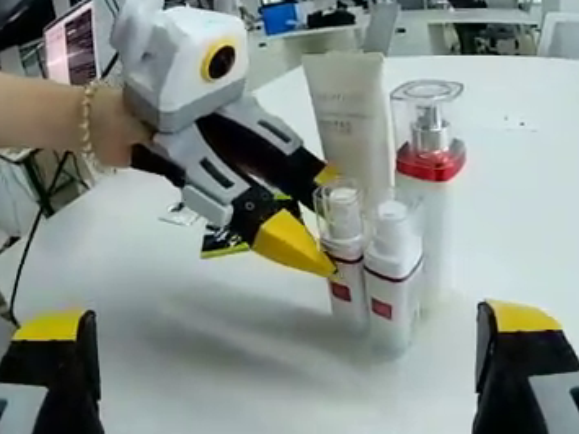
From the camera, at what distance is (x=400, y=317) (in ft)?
0.646

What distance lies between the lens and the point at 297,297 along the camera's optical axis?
0.973 ft

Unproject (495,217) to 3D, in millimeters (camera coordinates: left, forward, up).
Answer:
(-211, 312, -8)

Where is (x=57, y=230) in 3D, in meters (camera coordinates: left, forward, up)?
(0.387, 0.488, -0.039)

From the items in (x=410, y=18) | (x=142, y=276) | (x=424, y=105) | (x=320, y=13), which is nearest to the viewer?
(x=424, y=105)

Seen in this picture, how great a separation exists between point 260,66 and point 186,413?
113.77 inches

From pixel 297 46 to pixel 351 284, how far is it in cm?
284.7

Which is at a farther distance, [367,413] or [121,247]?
[121,247]

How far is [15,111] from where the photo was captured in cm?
20.7

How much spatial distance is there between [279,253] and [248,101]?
4.53 inches

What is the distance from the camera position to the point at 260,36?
2.681 metres

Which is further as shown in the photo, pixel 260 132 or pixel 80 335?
pixel 260 132

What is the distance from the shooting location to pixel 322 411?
20.4 cm

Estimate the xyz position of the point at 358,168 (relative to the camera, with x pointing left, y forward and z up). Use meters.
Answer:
(-0.046, 0.225, 0.031)

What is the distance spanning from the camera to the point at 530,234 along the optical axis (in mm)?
278

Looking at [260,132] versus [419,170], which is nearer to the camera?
[419,170]

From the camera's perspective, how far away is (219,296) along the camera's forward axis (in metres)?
0.316

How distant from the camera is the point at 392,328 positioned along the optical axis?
206 mm

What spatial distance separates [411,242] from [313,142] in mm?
420

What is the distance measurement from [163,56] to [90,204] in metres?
0.483

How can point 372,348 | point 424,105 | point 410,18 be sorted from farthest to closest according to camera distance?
point 410,18, point 372,348, point 424,105

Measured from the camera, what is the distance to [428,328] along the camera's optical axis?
0.237m

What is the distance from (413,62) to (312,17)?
6.592ft
